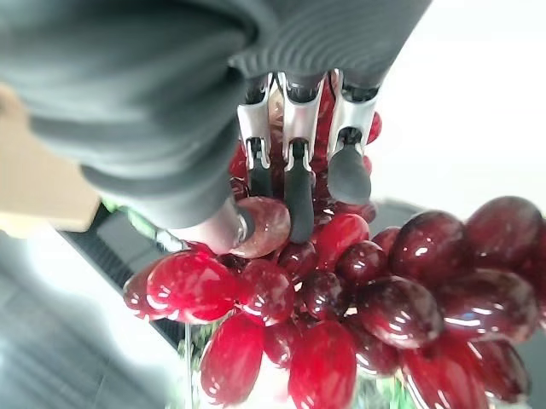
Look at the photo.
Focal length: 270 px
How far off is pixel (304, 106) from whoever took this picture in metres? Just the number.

0.122

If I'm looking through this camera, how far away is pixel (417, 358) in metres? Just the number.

0.099

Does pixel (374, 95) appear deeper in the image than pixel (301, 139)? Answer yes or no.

no

